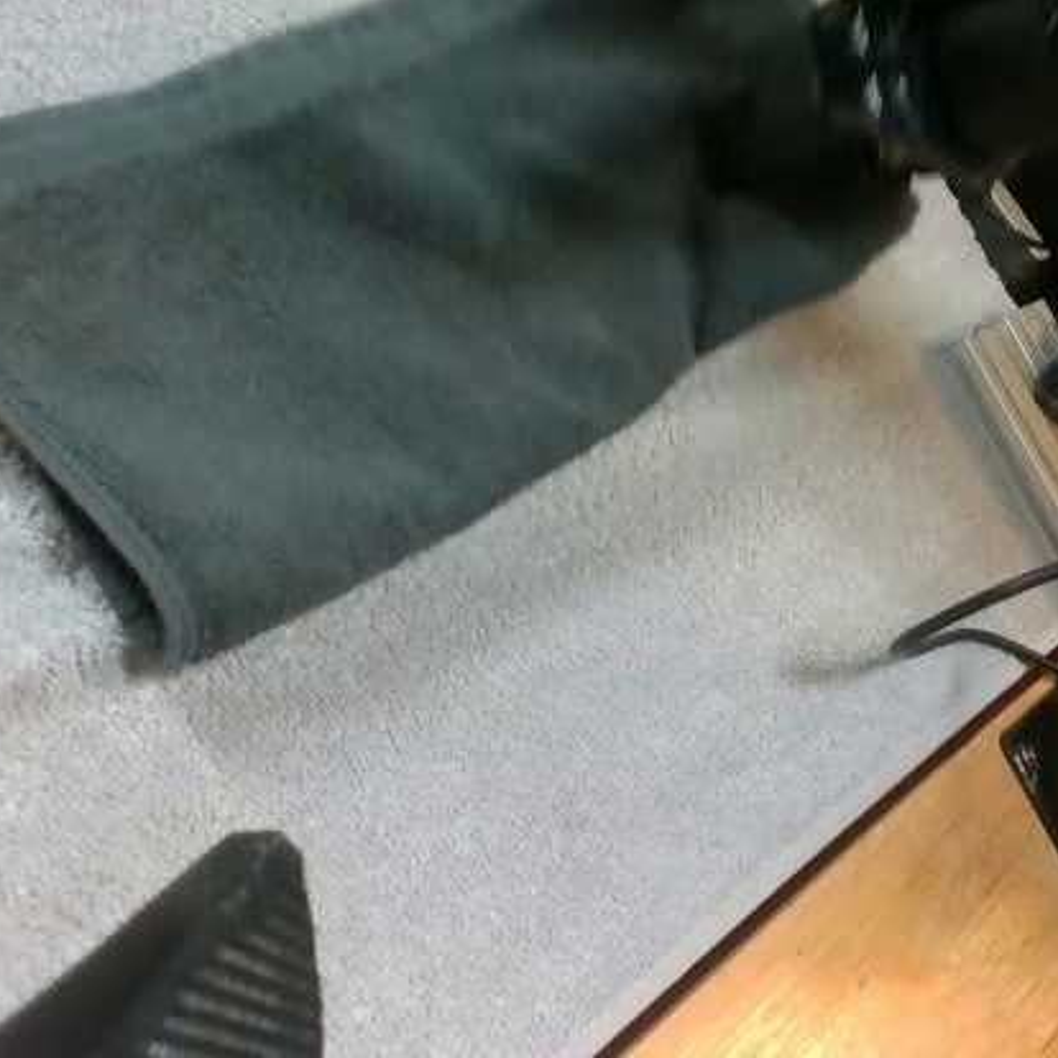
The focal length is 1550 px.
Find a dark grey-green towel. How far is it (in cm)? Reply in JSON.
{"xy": [300, 297], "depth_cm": 43.3}
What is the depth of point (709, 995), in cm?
42.8
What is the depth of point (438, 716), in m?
0.411
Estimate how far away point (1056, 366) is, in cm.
64.7
